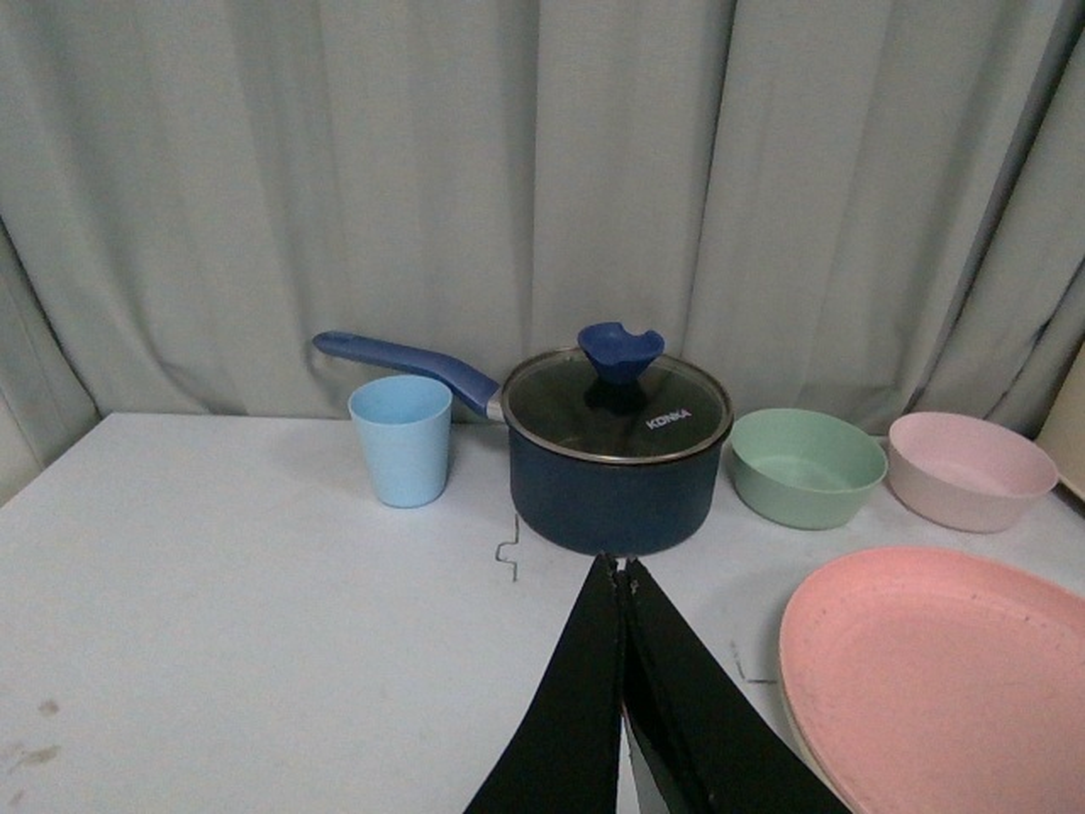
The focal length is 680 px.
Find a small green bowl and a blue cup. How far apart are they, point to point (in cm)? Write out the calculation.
Small green bowl: pixel (807, 467), depth ≈ 58.4 cm
Blue cup: pixel (412, 436), depth ≈ 49.4 cm
Gap in the image plane ≈ 32.5 cm
Depth gap = 58.4 - 49.4 = 9.0 cm
Total distance = √(gap in the image plane² + depth gap²) = √(32.5² + 9.0²) = 33.7 cm
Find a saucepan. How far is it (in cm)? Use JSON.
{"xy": [641, 482], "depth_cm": 44.6}
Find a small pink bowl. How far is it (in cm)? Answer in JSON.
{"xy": [962, 492], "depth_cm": 49.9}
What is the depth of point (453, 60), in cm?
45.1
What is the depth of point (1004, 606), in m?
0.43
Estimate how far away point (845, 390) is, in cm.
60.5
